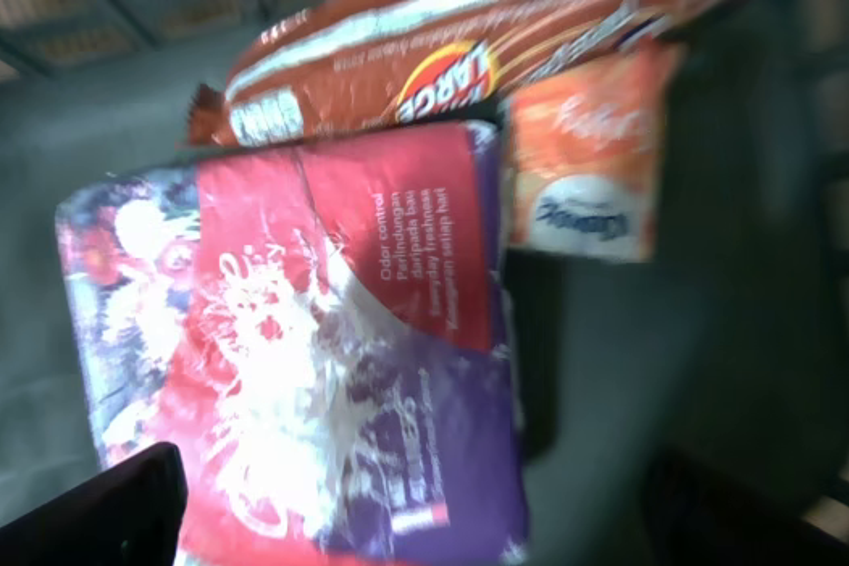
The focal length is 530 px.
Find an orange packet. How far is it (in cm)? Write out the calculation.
Location: (585, 115)
Endpoints: (568, 254), (596, 59)
Apparent size = sqrt((596 - 568)^2 + (254 - 59)^2) = 197 px
True size: about 5.9 cm
Depth = focal length * true size / apparent size = 530 * 5.9 / 197 = 15.9 cm
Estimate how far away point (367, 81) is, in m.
0.148
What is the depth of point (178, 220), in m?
0.141
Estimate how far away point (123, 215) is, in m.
0.141
